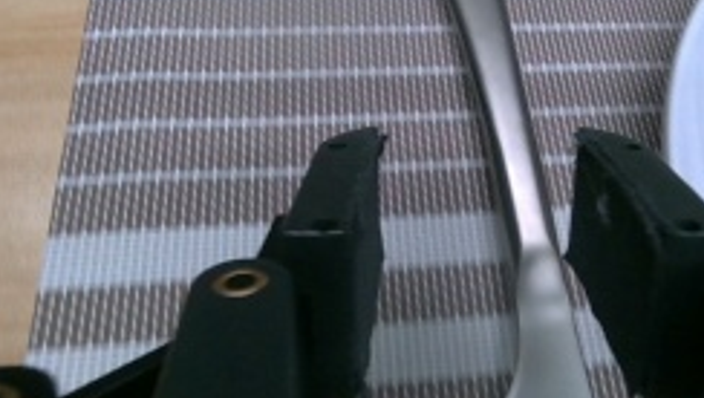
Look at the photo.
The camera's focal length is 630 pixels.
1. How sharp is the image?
Rather soft and slightly blurry
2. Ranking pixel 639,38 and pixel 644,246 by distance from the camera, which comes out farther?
pixel 639,38
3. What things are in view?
A shiny metal utensil, a striped placemat, part of a pale round-edged object, a light wooden surface and black gripper fingers are in view.
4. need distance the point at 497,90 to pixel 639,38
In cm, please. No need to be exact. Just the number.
5
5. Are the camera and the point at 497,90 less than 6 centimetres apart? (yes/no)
No.
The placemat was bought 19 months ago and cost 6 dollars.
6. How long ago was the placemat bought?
The placemat was bought 19 months ago.
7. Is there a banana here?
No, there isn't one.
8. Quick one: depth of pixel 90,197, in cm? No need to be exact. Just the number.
14
